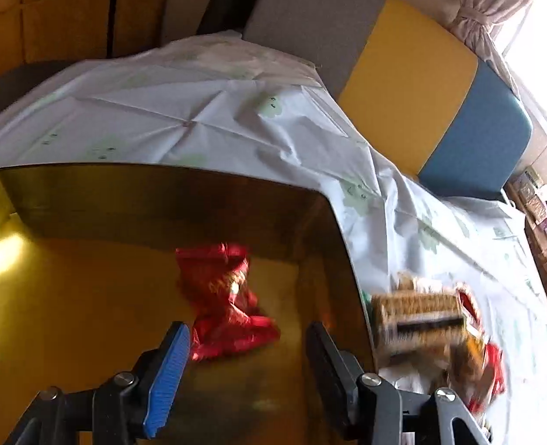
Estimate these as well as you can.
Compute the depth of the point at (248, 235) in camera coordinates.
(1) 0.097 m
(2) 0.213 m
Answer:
(2) 0.213 m
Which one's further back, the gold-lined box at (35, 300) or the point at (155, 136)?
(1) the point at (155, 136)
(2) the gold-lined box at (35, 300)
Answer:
(1) the point at (155, 136)
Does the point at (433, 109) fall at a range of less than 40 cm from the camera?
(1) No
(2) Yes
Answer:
(1) No
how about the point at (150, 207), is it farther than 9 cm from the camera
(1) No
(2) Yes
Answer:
(2) Yes
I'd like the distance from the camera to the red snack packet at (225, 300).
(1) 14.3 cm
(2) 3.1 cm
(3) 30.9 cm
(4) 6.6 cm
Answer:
(1) 14.3 cm
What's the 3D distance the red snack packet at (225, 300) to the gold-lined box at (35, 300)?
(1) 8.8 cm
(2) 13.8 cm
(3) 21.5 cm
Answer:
(2) 13.8 cm
